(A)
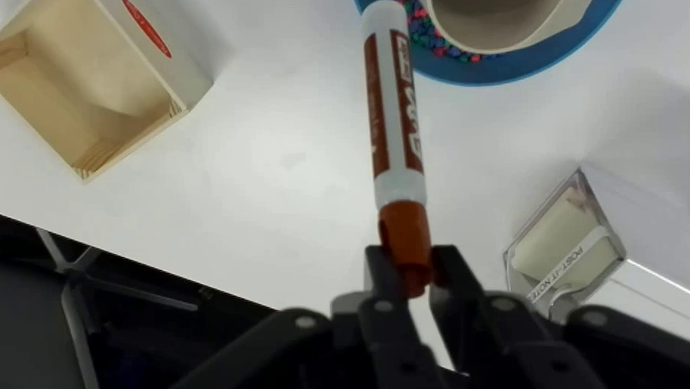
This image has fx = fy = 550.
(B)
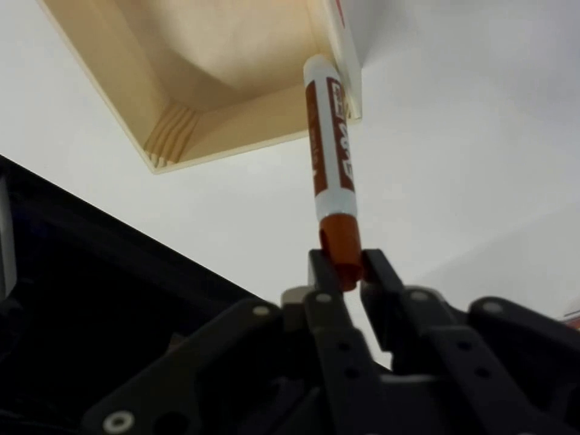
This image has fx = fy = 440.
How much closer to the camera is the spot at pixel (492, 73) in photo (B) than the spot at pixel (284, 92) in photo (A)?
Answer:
20.8 cm
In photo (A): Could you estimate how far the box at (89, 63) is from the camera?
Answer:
48.1 cm
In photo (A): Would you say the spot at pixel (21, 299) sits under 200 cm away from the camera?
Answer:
yes
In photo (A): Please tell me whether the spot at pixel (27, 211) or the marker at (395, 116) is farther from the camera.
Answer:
the spot at pixel (27, 211)
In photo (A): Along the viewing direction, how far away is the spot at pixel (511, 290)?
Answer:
50.0 cm
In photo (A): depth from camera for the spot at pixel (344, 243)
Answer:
56.2 cm
